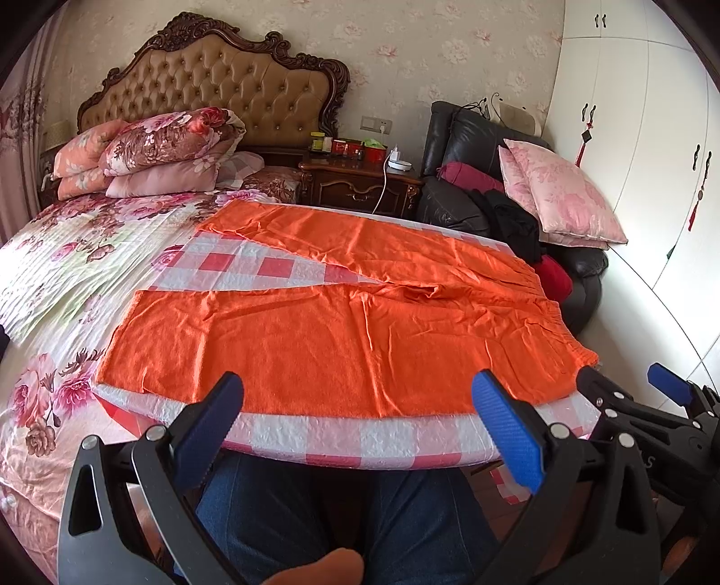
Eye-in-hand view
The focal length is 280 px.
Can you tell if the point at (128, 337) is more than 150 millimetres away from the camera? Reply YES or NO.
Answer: YES
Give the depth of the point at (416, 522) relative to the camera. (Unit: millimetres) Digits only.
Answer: 262
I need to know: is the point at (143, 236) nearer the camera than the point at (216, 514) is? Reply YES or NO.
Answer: NO
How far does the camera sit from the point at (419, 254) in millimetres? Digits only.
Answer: 558
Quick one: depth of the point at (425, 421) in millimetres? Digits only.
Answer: 291
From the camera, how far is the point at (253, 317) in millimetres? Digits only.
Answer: 371
